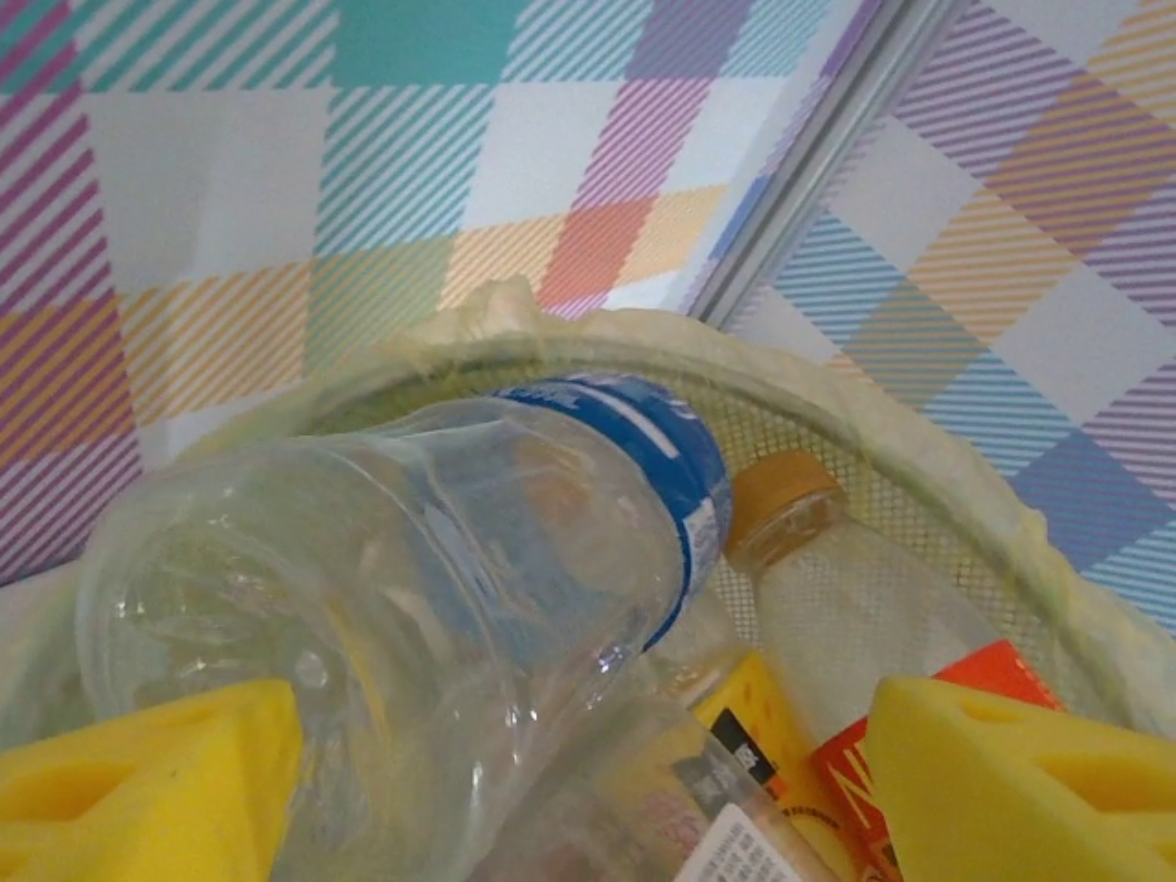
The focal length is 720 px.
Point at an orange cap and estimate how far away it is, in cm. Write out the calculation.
Position in the image: (785, 476)
Endpoints: (753, 464), (779, 509)
Span in the image = sqrt((779 - 753)**2 + (509 - 464)**2) = 52 px
Real span ~ 1.6 cm
Distance = focal length * real span / span in the image = 720 * 1.6 / 52 = 22.2 cm
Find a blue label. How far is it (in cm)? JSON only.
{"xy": [638, 414], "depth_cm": 14.9}
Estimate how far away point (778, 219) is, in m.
0.624
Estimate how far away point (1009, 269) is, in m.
0.536
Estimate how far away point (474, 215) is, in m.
0.401
